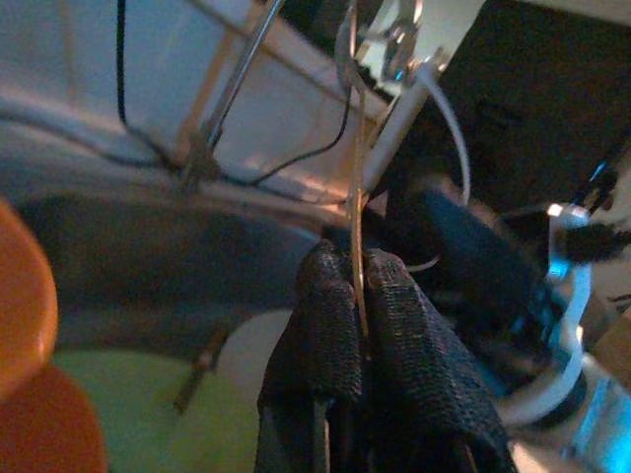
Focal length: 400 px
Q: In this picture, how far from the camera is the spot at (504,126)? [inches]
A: around 21.5 in
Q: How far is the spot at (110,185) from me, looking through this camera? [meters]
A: around 0.396 m
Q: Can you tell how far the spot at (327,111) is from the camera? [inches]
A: around 25.8 in
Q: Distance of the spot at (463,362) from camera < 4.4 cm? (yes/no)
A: no
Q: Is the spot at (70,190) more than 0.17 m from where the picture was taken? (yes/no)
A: yes
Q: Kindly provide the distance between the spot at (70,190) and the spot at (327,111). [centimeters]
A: around 41.8 cm
